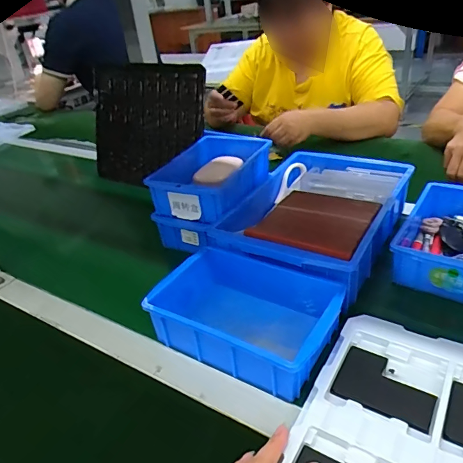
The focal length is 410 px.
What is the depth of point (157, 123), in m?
0.885
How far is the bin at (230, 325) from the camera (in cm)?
49.1
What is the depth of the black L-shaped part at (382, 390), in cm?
40.8
